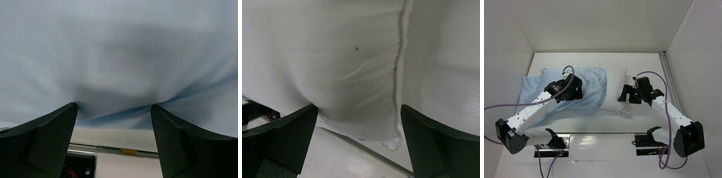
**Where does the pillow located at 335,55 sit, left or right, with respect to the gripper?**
left

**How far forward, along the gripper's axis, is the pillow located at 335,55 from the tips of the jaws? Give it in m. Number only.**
0.016

